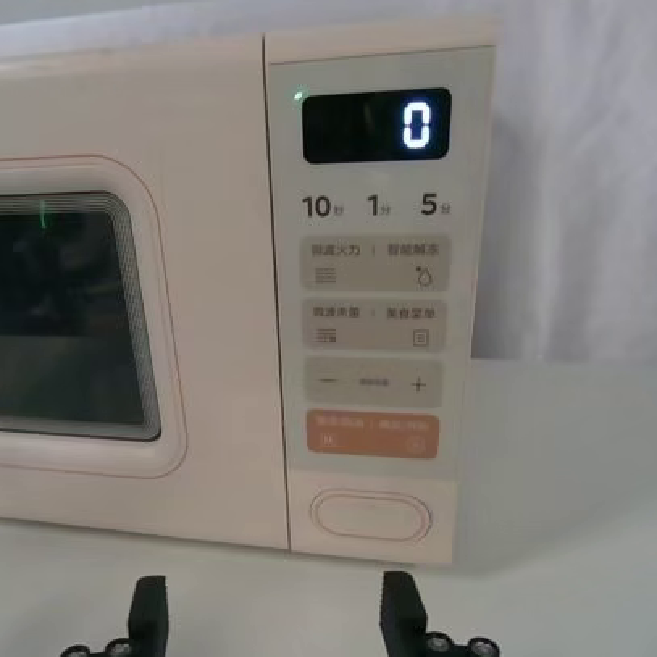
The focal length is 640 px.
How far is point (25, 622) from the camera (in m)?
0.323
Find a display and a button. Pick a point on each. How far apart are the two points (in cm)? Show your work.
Display: pixel (391, 123), depth: about 23.1 cm
Button: pixel (347, 514), depth: about 31.4 cm
Gap across the image: about 15.9 cm
Depth gap = 31.4 - 23.1 = 8.3 cm
Straight-line distance = sqrt(gap across the image^2 + depth gap^2) = sqrt(15.9^2 + 8.3^2) = 17.9 cm
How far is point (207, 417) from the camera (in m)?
0.310
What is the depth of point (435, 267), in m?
0.251
